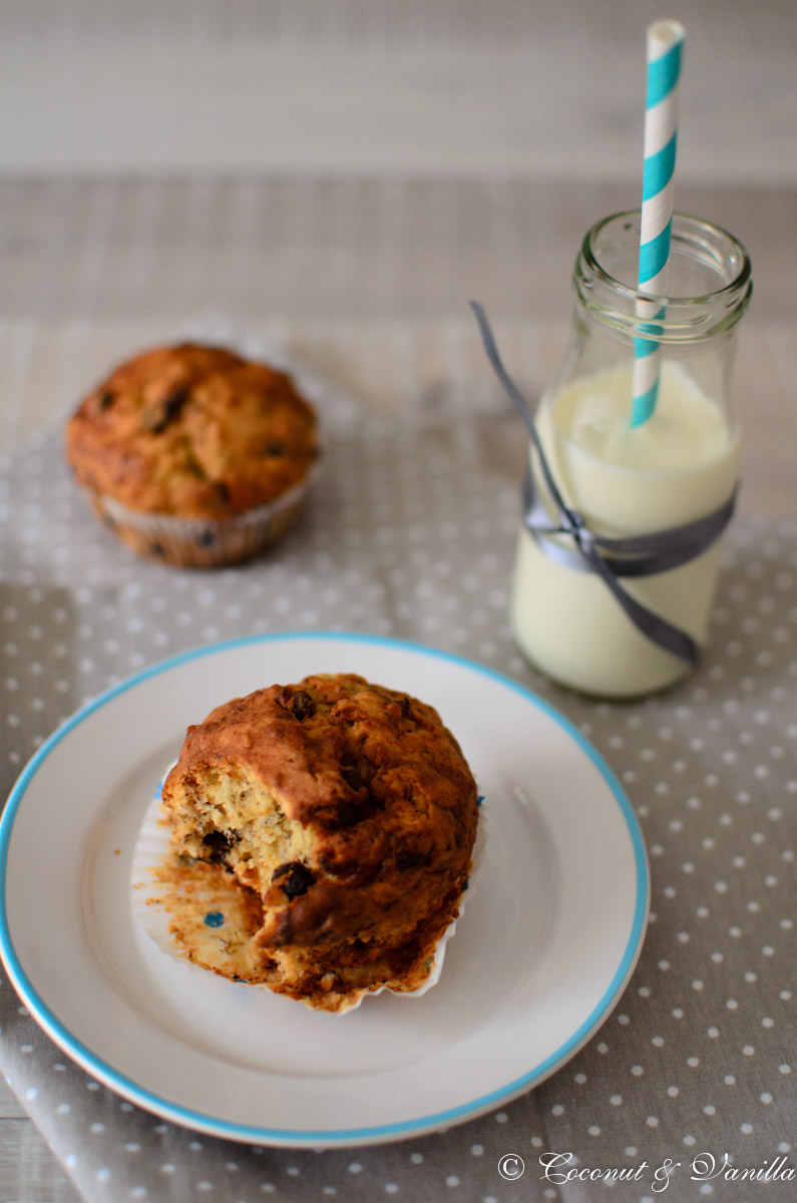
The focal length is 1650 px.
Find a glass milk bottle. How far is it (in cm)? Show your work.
Pixel: (635, 464)
Endpoints: (594, 692), (675, 216)
Span in pixels = sqrt((675 - 594)^2 + (692 - 216)^2) = 483 px
Physical span: about 14.4 cm
Distance from the camera = focal length * physical span / span in pixels = 1650 * 14.4 / 483 = 49.2 cm
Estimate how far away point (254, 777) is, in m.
0.414
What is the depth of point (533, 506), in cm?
51.4
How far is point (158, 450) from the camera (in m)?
0.555
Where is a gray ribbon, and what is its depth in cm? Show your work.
Pixel: (605, 546)
Endpoints: (471, 305), (699, 655)
Span in pixels = sqrt((699 - 471)^2 + (655 - 305)^2) = 418 px
Physical span: about 12.6 cm
Distance from the camera = focal length * physical span / span in pixels = 1650 * 12.6 / 418 = 49.7 cm
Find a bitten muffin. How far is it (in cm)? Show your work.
Pixel: (319, 840)
Endpoints: (267, 984), (372, 686)
Span in pixels = sqrt((372 - 267)^2 + (984 - 686)^2) = 316 px
Physical span: about 8.0 cm
Distance from the camera = focal length * physical span / span in pixels = 1650 * 8.0 / 316 = 41.8 cm
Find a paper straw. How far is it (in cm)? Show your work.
Pixel: (657, 201)
Endpoints: (639, 425), (667, 20)
Span in pixels = sqrt((667 - 639)^2 + (425 - 20)^2) = 406 px
Physical span: about 10.5 cm
Distance from the camera = focal length * physical span / span in pixels = 1650 * 10.5 / 406 = 42.7 cm
